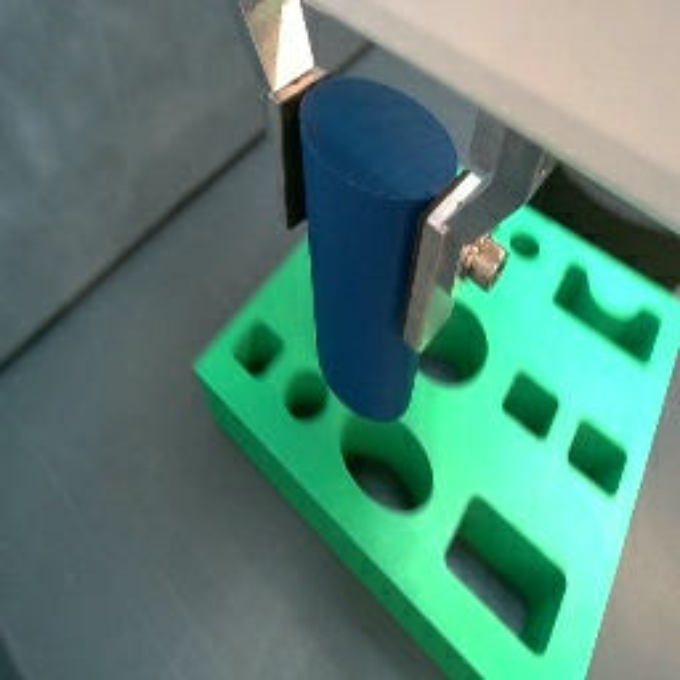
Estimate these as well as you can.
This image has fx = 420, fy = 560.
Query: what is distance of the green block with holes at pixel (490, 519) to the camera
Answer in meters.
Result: From the viewpoint of this photo, the green block with holes at pixel (490, 519) is 0.220 m away.
